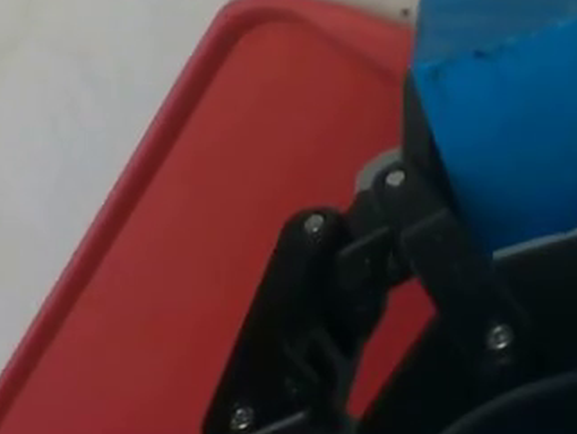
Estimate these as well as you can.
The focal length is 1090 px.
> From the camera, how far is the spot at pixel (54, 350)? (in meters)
0.476 meters.
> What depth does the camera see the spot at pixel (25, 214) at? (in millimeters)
449 millimeters.
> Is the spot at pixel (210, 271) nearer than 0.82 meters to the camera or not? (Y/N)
Y.
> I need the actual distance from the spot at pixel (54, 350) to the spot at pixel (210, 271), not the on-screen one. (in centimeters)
8.2 centimeters.
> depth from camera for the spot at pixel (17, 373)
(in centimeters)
48.0 centimeters.
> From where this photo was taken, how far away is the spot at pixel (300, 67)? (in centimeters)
39.8 centimeters.
